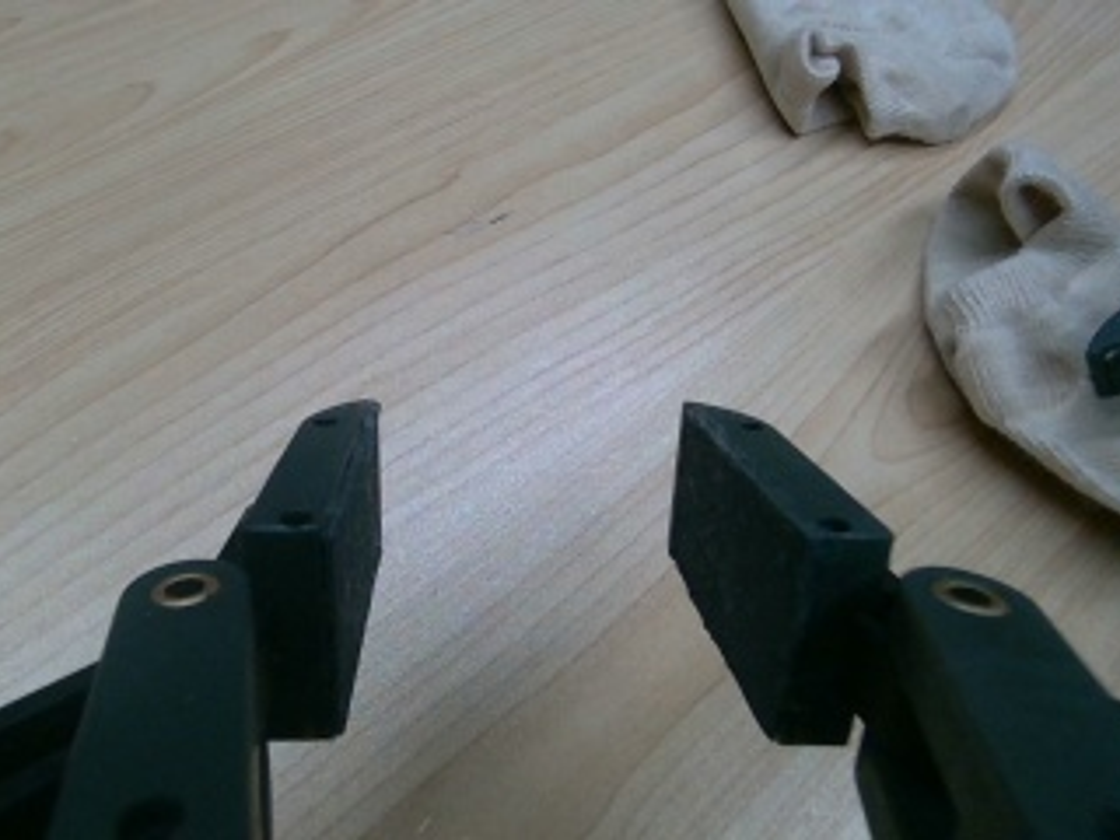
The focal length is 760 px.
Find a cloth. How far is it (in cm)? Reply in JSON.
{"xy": [904, 61], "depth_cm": 22.3}
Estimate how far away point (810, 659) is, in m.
0.074
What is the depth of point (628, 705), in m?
0.135
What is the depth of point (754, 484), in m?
0.082
